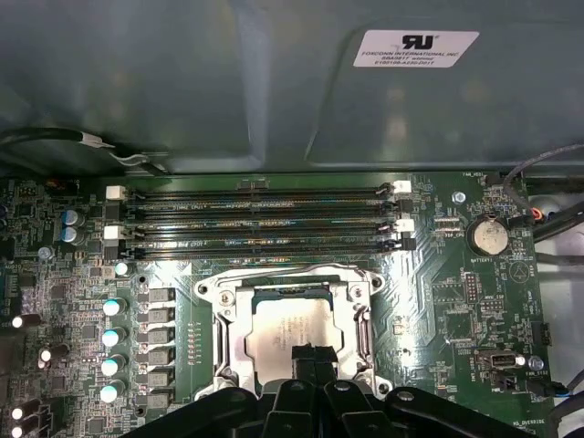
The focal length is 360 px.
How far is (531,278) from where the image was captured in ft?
0.69

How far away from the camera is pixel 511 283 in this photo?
0.21 metres

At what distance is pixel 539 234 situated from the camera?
0.732 feet

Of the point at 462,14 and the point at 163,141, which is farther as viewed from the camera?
the point at 163,141

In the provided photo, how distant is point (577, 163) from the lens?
214 millimetres

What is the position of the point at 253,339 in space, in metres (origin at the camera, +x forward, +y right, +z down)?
(0.187, -0.020, 0.060)

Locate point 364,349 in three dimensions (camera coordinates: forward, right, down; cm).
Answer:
(19.0, 3.8, 6.7)

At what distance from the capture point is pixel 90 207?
0.20 m

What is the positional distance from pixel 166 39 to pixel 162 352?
0.482 feet

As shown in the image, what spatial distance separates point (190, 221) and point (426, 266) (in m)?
0.14

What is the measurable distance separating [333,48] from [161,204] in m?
0.14

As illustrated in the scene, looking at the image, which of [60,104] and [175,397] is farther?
[175,397]

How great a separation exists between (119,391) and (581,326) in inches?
10.65

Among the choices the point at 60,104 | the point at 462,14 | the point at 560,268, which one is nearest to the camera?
the point at 462,14

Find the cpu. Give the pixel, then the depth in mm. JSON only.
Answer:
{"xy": [294, 320], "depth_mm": 188}

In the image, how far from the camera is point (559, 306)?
0.22 metres

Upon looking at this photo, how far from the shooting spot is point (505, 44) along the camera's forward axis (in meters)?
0.10

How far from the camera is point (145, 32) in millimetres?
93
